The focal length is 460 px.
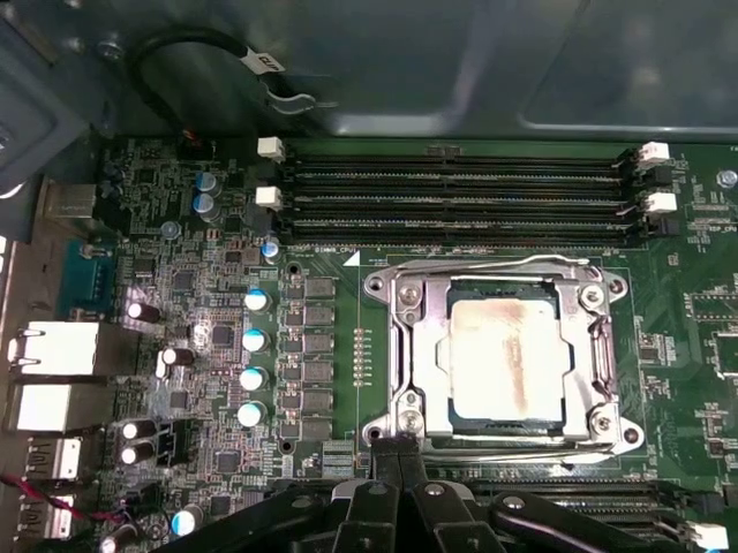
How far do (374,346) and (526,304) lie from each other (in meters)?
0.058

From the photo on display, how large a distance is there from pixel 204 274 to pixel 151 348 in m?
0.034

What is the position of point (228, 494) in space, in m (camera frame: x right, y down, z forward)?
(-0.049, 0.076, 0.162)

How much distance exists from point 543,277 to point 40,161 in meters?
0.173

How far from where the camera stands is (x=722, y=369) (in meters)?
0.173

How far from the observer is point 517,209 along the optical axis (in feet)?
0.598

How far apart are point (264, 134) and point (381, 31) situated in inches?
2.79

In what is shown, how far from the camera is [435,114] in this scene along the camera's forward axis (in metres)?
0.181

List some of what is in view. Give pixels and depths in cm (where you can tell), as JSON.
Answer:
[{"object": "cpu cover", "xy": [412, 347], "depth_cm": 16.9}, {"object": "black cable", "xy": [198, 36]}]

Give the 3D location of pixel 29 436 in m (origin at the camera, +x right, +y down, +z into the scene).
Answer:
(-0.108, 0.050, 0.145)

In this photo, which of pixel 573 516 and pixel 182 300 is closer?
pixel 573 516

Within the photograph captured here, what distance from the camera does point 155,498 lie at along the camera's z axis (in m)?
0.159

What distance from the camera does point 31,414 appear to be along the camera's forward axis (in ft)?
0.459

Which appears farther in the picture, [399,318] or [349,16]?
[399,318]

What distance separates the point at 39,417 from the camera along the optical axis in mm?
140

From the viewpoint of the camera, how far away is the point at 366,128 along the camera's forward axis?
0.624 ft

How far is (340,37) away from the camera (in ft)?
0.461

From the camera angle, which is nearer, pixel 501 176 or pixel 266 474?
pixel 266 474
